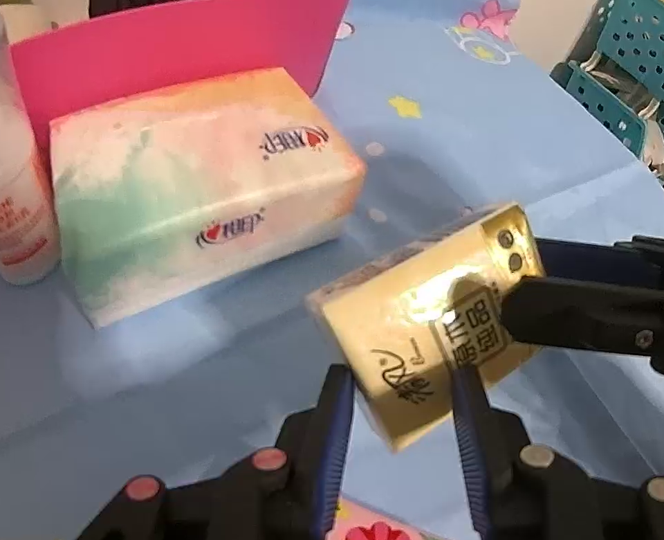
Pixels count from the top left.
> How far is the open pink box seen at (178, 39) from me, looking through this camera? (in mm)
about 164 millimeters
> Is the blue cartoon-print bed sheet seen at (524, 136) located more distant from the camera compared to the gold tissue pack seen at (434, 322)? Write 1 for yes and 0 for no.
1
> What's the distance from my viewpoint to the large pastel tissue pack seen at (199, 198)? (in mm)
about 146 millimeters
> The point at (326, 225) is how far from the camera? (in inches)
about 7.7 inches
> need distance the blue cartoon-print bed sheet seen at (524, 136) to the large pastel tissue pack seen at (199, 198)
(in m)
about 0.278 meters
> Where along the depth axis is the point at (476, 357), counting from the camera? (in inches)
about 4.8 inches
